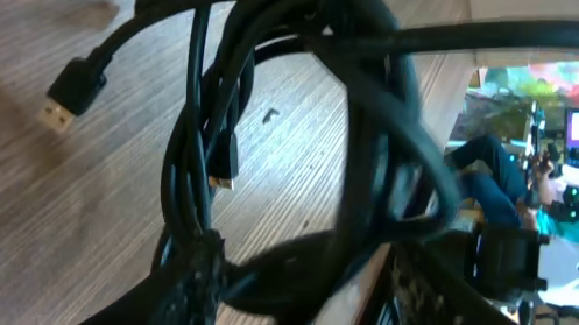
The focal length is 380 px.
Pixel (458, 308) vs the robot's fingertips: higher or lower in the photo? Lower
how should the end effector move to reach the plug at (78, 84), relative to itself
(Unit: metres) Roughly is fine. Left by 0.09 meters, then up by 0.02 meters, then forward by 0.07 meters
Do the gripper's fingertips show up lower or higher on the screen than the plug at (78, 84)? Lower
